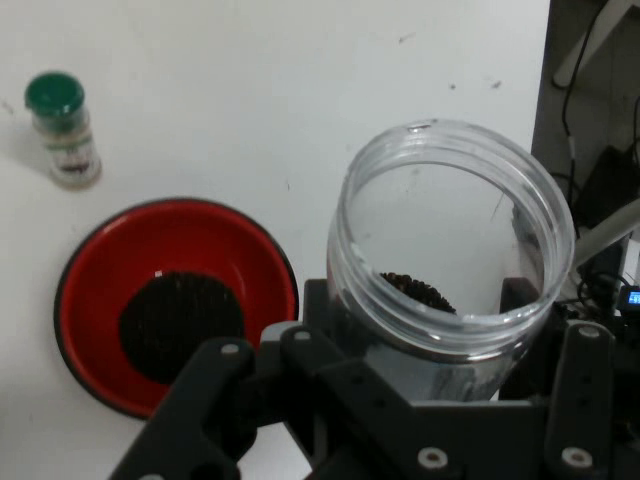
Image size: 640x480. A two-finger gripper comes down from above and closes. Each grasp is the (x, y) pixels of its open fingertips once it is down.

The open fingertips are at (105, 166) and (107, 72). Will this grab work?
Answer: No

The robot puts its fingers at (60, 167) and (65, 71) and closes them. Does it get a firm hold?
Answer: Yes

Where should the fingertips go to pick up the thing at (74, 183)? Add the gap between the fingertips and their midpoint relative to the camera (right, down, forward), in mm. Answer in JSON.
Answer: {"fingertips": [[17, 129], [106, 107]], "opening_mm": 60, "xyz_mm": [-178, -84, 422]}

